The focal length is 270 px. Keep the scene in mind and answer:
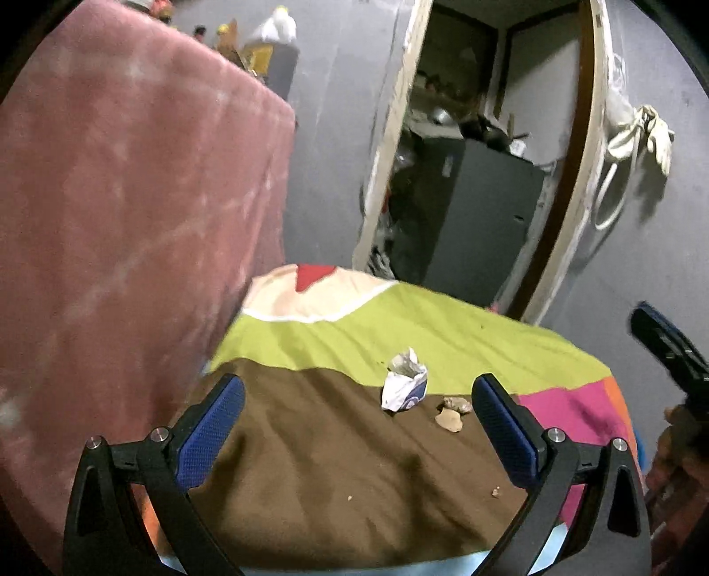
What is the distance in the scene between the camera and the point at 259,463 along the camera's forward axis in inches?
4.86

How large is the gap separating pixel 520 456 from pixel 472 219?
112.9 centimetres

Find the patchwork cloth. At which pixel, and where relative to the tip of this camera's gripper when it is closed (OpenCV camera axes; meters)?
(310, 465), offset (-0.025, 0.060, 0.001)

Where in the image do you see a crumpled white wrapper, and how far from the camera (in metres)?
[404, 380], 0.191 metres

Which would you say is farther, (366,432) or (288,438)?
(366,432)

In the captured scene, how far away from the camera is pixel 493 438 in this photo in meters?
0.08

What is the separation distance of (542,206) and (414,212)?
653 millimetres

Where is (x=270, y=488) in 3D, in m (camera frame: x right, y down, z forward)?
(-0.045, 0.100, 0.113)

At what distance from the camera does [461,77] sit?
134.5 cm

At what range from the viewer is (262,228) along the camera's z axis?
379 millimetres

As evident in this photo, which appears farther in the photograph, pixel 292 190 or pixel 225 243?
pixel 292 190

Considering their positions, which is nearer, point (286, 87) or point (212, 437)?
point (212, 437)

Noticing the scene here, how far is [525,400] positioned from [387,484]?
0.17 meters

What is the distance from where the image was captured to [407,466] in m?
0.14

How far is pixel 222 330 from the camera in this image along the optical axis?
28.8 cm

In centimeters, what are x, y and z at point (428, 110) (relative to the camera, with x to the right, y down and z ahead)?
(50.5, -131.1, 151.0)

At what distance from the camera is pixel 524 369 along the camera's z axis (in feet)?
0.82

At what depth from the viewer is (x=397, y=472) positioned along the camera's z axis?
0.459 ft

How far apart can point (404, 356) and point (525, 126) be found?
163.2 centimetres
